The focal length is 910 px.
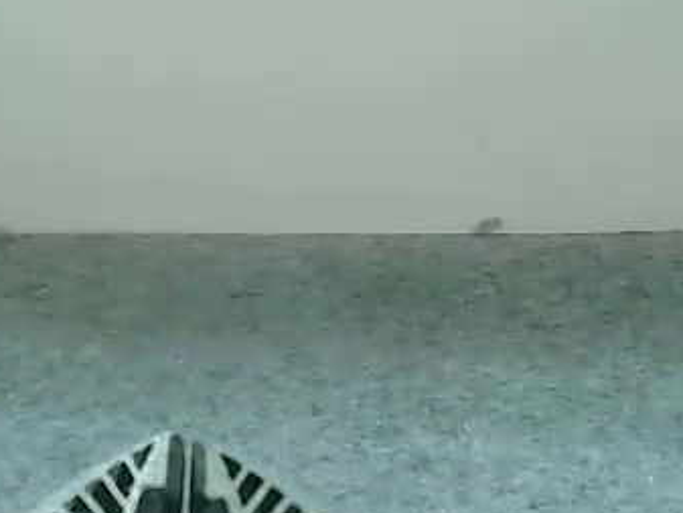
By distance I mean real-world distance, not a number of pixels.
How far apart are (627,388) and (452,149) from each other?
0.153 meters

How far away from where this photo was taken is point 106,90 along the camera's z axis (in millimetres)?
458

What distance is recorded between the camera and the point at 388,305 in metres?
0.413

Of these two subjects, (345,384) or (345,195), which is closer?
(345,384)

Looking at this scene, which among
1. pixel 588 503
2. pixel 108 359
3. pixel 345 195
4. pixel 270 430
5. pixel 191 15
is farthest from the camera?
pixel 345 195

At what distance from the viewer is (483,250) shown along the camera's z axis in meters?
0.452

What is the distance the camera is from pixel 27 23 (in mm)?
446

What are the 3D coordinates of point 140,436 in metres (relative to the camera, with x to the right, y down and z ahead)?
(-0.076, 0.068, 0.339)

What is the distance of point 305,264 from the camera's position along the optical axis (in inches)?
17.74

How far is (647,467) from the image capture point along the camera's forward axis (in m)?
0.314

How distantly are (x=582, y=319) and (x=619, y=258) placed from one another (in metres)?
0.057

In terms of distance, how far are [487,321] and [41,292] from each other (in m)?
0.215

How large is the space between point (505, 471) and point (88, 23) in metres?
0.289

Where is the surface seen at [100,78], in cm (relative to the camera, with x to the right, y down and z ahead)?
(-12.2, -9.0, 45.6)

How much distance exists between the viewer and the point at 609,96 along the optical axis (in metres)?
0.433

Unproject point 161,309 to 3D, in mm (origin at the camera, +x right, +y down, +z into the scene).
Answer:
(-84, 25, 421)

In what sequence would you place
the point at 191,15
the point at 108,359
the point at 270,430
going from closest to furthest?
the point at 270,430, the point at 108,359, the point at 191,15

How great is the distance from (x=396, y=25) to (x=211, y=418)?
20.1cm

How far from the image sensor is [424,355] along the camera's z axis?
14.85 inches

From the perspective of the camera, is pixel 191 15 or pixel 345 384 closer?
pixel 345 384

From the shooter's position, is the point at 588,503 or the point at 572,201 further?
the point at 572,201

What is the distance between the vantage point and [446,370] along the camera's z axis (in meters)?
0.368

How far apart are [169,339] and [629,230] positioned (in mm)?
230
